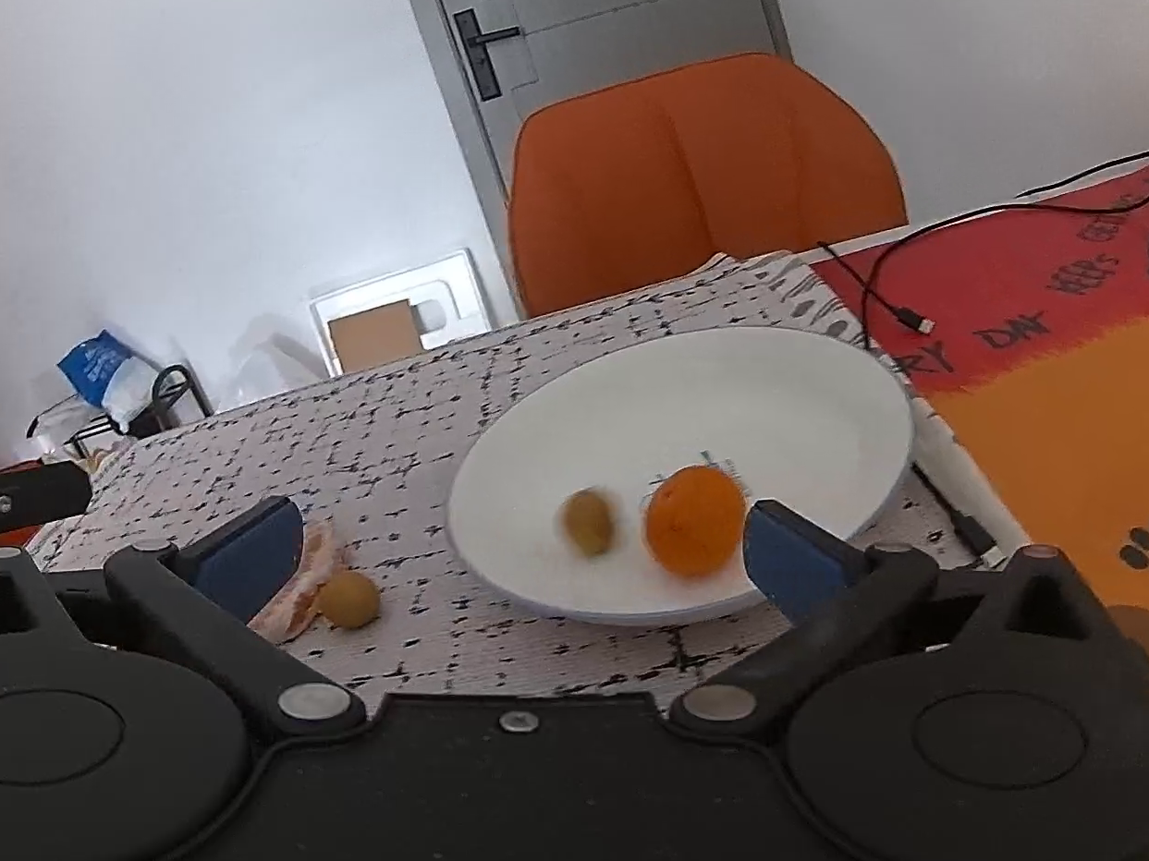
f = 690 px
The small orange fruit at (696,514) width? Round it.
4 cm
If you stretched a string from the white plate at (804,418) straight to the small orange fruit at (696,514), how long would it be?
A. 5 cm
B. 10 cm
B.
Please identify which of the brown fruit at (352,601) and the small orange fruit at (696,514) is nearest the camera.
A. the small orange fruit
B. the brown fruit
A.
